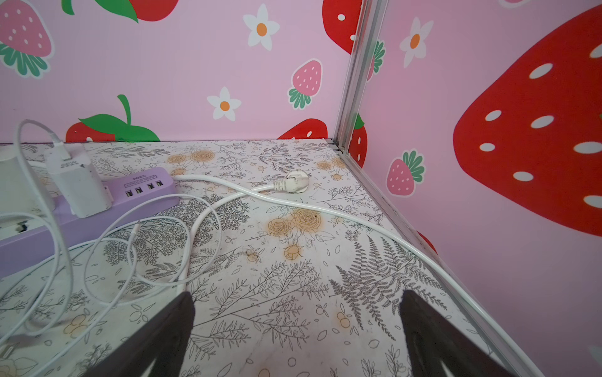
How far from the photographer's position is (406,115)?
1.166 feet

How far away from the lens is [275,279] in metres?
0.218

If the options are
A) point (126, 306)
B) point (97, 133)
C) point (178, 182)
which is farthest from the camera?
point (97, 133)

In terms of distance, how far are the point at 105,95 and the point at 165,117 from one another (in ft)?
0.302

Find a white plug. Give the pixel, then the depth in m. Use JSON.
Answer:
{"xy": [81, 189], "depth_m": 0.198}

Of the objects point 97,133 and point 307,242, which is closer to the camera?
point 307,242

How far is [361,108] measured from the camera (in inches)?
18.74

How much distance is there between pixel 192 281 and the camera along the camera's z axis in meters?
0.207

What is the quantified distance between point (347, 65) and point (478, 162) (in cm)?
30.9

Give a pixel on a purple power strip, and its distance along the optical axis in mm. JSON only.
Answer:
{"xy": [143, 192], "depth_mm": 250}

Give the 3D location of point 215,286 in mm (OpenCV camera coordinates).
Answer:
(-80, 94, 205)

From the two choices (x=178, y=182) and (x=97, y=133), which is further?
(x=97, y=133)

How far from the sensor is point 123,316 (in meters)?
0.177

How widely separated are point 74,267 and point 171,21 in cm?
34.8

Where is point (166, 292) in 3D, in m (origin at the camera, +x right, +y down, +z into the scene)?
(-0.122, 0.095, 0.196)

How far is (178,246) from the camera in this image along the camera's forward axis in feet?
0.772

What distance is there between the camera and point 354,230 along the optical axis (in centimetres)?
28.4

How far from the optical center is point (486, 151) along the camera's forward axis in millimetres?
245

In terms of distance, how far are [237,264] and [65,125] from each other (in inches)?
16.47
